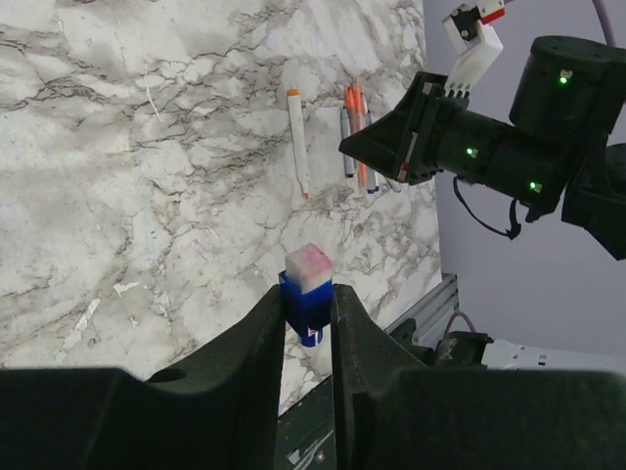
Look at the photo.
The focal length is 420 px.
### Estimate, in the real 3D scene, the distance from the spot at pixel column 461, row 127 to the spot at pixel column 257, row 210.
A: 9.5 centimeters
B: 4.6 centimeters
C: 19.6 centimeters
D: 2.3 centimeters
C: 19.6 centimeters

### Estimate how far from the lens the spot at pixel column 515, row 418 is.
A: 3.1 centimeters
B: 1.7 centimeters
A: 3.1 centimeters

### How far is the spot at pixel column 560, row 51 from where the picture was taken?
A: 45.8 centimeters
B: 11.0 centimeters
C: 17.7 centimeters
D: 28.5 centimeters
D: 28.5 centimeters

### What depth would a depth sensor at the camera report for the spot at pixel column 461, row 127?
A: 80.0 centimeters
B: 24.1 centimeters
C: 53.6 centimeters
D: 35.9 centimeters
D: 35.9 centimeters

### What depth does the camera see the spot at pixel column 257, row 210 at?
A: 40.2 centimeters
B: 20.0 centimeters
C: 161.9 centimeters
D: 80.7 centimeters
A: 40.2 centimeters

### Tell me by how much the spot at pixel column 319, row 396 is farther from the camera than the spot at pixel column 77, row 237.
A: 9.5 centimeters
B: 20.8 centimeters
B: 20.8 centimeters

